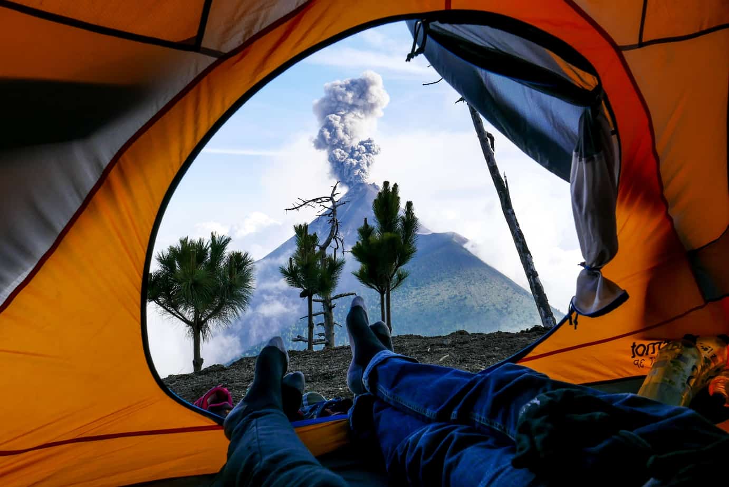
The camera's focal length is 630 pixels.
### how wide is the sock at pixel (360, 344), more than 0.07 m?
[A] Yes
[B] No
[A] Yes

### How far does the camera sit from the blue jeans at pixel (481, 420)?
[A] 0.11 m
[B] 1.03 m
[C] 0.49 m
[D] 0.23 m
[B] 1.03 m

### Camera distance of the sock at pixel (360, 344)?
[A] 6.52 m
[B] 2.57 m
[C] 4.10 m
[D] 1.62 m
[D] 1.62 m

